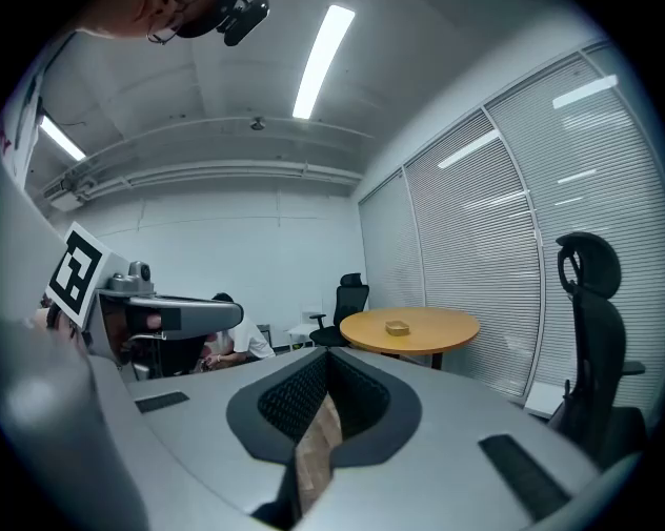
measured distance the point at x=268, y=224 to the table at pixel x=443, y=325 (m) ... 2.26
the point at x=334, y=151 distance from viewpoint (m) ... 2.30
lens-to-table at pixel x=443, y=325 distance (m) ... 0.80
the point at x=305, y=146 camera distance (m) ... 2.15
real distance the point at x=364, y=283 to the point at x=334, y=151 (m) ... 2.20
depth at the point at x=317, y=326 (m) ... 1.99
the point at x=303, y=126 distance to camera (m) ... 1.82
